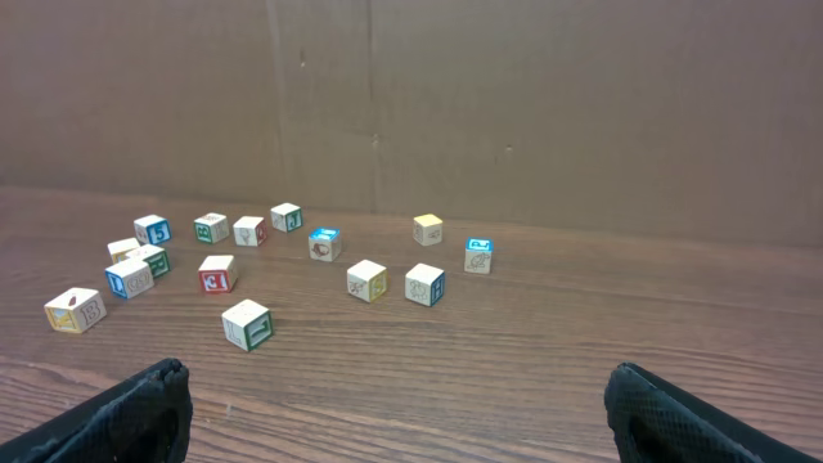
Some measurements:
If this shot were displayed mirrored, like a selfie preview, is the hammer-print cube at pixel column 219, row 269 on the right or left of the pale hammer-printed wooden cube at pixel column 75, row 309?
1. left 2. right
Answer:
1. left
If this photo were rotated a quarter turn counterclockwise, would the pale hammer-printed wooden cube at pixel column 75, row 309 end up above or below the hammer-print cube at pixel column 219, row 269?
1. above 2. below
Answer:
2. below
